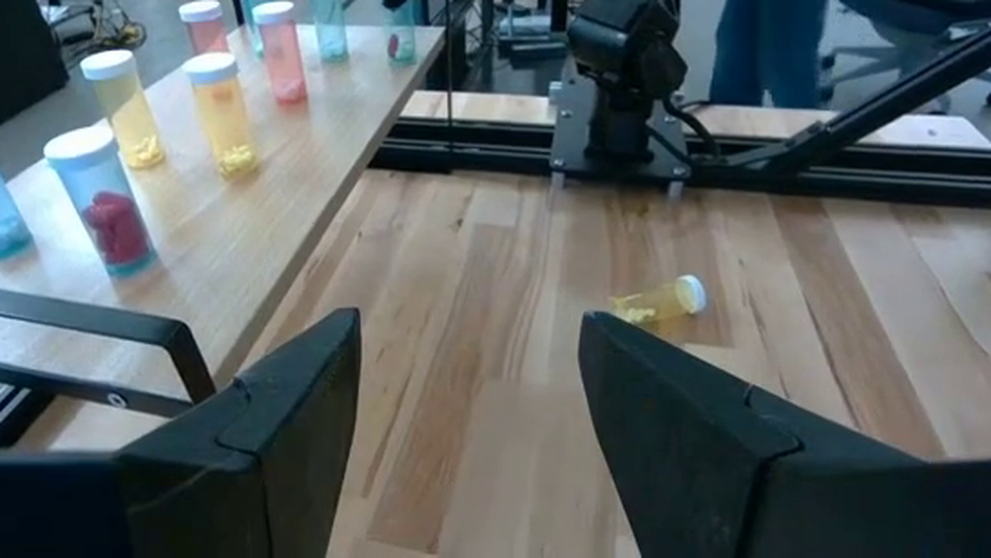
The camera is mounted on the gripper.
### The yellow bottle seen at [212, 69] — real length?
0.06 m

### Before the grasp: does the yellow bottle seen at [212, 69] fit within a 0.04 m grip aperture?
yes

